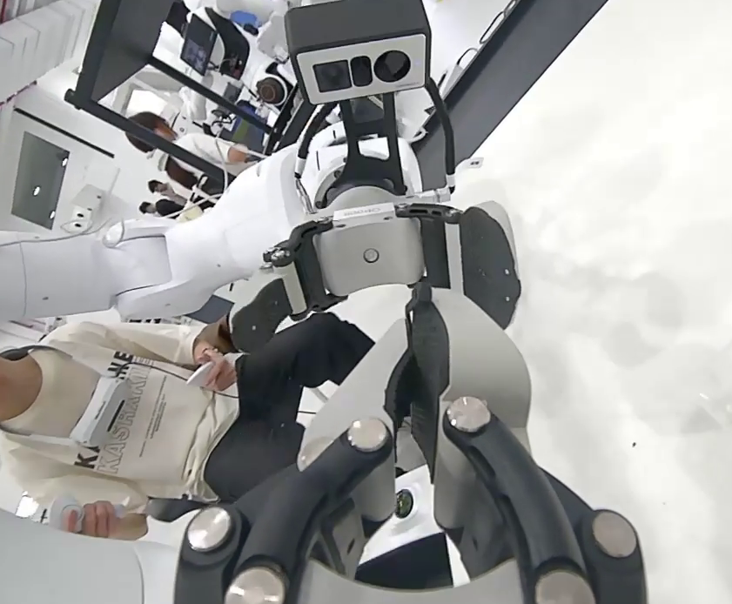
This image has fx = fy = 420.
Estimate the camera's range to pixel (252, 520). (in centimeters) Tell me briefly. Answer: I'd say 7.2 centimeters.
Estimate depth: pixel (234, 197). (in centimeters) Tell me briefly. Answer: About 40.9 centimeters.
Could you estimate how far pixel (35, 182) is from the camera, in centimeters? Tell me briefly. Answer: Roughly 341.5 centimeters.
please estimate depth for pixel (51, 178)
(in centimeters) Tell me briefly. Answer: Roughly 340.8 centimeters.
